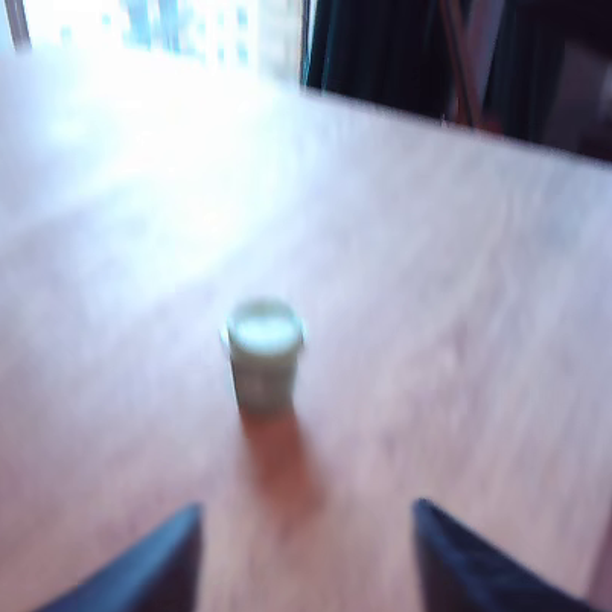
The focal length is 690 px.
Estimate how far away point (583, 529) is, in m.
0.26
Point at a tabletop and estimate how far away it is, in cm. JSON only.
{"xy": [15, 305], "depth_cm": 38.2}
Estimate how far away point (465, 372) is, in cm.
33.9
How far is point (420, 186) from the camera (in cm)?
51.8
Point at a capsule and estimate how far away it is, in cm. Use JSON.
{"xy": [265, 355], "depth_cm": 28.4}
